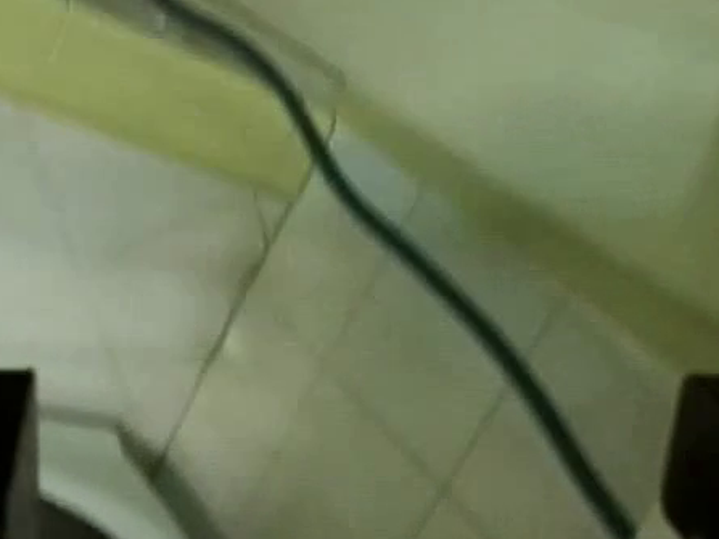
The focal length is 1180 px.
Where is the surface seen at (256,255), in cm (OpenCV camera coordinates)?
(-6.1, -0.9, 70.0)

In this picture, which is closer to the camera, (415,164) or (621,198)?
(621,198)

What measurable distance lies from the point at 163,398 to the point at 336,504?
5.56 inches

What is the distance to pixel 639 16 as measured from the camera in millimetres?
595

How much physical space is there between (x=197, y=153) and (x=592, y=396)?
251 millimetres

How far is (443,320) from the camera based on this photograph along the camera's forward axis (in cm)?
59.8

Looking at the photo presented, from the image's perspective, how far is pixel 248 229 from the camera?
68.9cm

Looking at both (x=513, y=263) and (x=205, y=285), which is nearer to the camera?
(x=513, y=263)

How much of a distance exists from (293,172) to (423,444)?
180mm

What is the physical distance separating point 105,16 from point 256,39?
200mm

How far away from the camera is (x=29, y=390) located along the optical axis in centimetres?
14.4

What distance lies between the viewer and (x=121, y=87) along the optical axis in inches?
23.66

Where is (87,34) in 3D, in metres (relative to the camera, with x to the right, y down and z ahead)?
(-0.135, -0.118, 0.578)

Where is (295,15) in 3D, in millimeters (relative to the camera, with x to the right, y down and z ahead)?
(-43, -165, 777)

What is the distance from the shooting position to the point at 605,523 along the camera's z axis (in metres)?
0.491

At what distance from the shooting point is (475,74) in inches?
25.50

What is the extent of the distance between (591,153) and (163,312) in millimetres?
256

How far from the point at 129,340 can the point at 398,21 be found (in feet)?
0.799

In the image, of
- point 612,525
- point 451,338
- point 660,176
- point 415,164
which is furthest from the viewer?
point 415,164

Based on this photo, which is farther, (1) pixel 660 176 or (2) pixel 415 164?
(2) pixel 415 164

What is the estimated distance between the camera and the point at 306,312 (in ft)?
2.229

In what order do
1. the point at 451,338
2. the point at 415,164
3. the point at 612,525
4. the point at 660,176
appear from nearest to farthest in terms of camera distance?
the point at 612,525 < the point at 660,176 < the point at 451,338 < the point at 415,164

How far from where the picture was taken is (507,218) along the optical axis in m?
0.587
